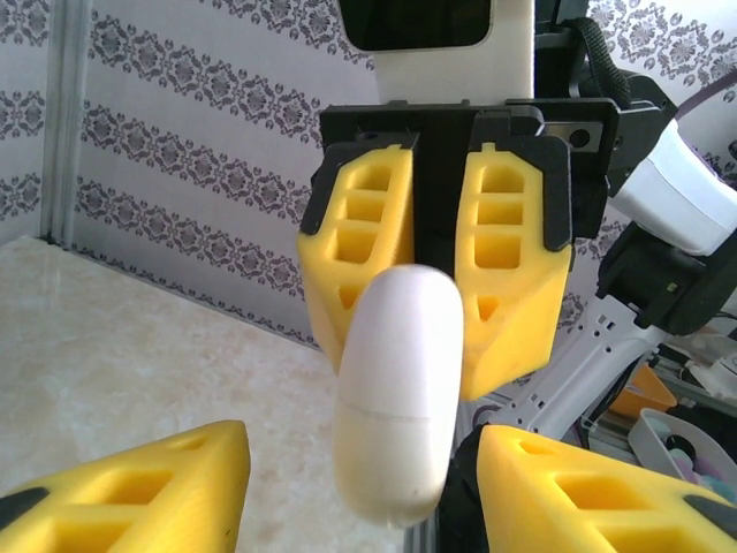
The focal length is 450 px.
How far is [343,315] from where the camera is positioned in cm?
10.3

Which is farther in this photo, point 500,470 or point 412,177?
point 412,177

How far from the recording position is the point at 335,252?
0.117 meters

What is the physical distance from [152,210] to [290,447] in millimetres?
489

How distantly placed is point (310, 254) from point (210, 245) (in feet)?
2.440

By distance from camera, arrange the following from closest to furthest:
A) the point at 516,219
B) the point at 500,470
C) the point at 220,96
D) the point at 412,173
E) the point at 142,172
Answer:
the point at 500,470 < the point at 516,219 < the point at 412,173 < the point at 220,96 < the point at 142,172

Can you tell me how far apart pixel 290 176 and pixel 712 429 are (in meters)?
1.101

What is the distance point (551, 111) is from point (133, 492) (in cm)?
15.0

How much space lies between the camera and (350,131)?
0.506ft

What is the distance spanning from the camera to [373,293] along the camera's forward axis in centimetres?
8.4

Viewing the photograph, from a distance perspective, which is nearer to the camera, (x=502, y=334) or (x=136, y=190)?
(x=502, y=334)

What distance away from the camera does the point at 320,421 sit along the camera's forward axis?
63.7cm

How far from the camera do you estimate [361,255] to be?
0.384 ft

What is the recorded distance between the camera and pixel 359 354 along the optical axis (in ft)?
0.255

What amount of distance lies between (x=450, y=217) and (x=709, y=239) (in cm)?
31.9

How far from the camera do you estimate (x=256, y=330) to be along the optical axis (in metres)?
0.764

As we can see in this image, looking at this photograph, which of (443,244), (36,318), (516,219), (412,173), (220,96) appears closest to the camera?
(516,219)

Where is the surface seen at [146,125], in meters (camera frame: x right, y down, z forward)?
(-0.350, -0.254, 0.736)

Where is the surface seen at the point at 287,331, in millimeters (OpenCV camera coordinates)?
(-139, 96, 858)

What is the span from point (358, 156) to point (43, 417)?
1.752 ft

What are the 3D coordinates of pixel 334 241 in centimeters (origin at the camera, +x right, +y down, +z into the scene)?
(-0.7, -1.0, 11.6)

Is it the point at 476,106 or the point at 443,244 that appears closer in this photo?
the point at 476,106

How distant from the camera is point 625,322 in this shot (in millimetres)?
423
